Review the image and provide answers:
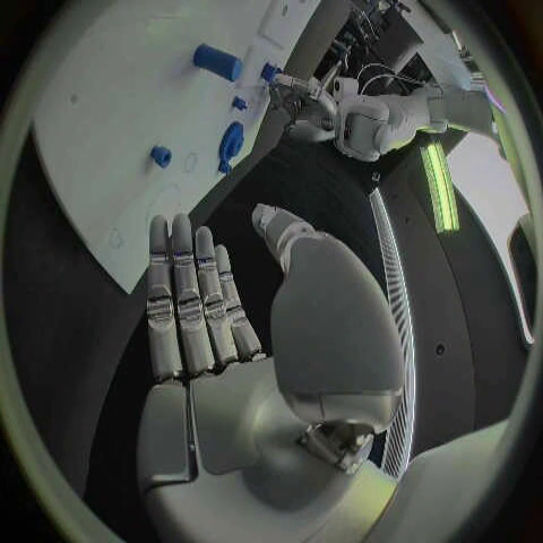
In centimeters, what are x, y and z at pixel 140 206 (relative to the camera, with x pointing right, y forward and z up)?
(-12.6, 11.5, 5.1)

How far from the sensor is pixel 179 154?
13.1 centimetres

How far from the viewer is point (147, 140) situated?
3.17 inches

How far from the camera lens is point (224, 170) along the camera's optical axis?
0.830ft

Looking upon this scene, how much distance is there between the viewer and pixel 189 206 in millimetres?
232

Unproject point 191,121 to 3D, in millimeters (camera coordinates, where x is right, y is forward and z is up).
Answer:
(-78, 117, 124)

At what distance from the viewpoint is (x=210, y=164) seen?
0.222 meters

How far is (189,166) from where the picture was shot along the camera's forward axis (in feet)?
0.545

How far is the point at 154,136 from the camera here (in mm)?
84

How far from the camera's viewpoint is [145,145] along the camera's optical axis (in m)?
0.081

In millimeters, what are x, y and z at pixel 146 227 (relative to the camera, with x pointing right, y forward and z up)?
(-142, 143, 40)

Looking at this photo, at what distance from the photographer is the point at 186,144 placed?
0.132 meters
